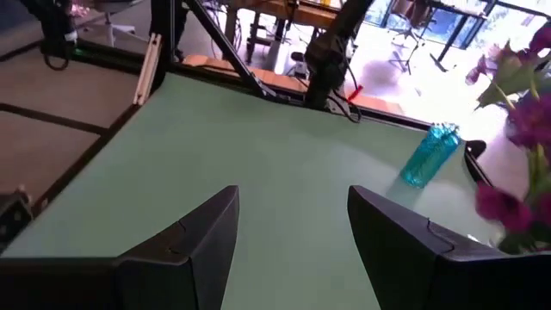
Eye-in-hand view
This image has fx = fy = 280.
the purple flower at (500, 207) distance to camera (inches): 7.5
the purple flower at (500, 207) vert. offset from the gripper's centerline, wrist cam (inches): 1.8 down
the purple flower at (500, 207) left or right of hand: right
